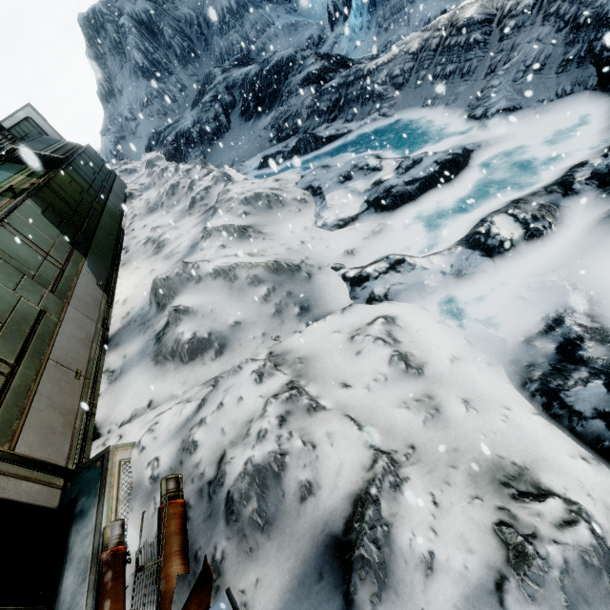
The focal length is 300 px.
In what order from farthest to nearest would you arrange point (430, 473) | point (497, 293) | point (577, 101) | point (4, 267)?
point (577, 101) → point (4, 267) → point (497, 293) → point (430, 473)

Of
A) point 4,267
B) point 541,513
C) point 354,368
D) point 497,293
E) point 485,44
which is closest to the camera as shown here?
point 541,513

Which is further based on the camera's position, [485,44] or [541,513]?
[485,44]

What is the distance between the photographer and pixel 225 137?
17.2 metres

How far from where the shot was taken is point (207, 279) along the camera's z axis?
663 cm

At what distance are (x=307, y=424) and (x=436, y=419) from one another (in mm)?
1441

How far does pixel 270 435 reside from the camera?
3.27m

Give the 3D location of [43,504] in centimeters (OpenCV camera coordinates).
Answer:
(-337, 257, 393)

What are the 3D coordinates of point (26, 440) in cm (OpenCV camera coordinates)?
(-373, 182, 408)

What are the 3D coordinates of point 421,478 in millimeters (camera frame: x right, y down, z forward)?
(1097, 1634, 2865)

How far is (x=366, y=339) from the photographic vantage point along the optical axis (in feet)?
14.6

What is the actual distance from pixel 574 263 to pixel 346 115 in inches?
424

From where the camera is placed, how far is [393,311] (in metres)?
5.09

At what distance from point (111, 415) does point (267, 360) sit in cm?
314

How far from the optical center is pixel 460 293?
5062 millimetres

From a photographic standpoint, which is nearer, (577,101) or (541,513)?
(541,513)

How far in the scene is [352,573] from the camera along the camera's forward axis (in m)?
2.48

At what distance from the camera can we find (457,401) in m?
3.61

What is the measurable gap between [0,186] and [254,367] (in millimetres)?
9507

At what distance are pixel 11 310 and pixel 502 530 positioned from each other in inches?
287

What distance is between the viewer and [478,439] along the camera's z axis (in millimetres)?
3209

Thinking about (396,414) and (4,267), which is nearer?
(396,414)

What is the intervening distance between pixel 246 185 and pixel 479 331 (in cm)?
880
